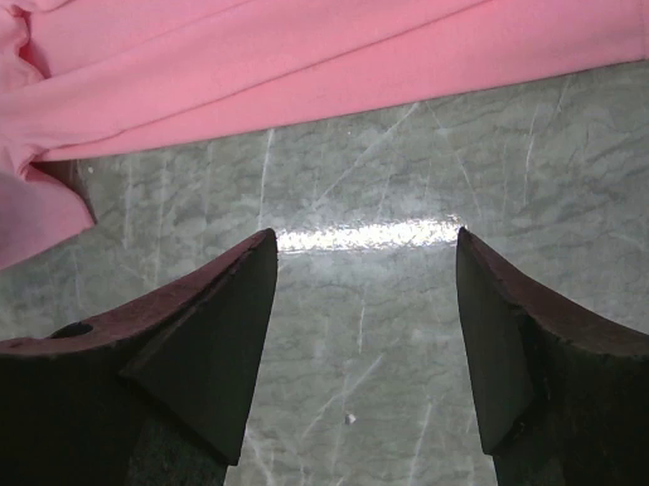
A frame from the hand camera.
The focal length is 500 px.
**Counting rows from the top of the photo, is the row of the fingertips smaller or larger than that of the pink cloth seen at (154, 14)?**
larger

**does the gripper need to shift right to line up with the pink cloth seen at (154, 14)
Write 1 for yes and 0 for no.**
0

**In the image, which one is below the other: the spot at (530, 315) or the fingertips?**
the spot at (530, 315)

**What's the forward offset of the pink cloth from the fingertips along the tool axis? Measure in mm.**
185

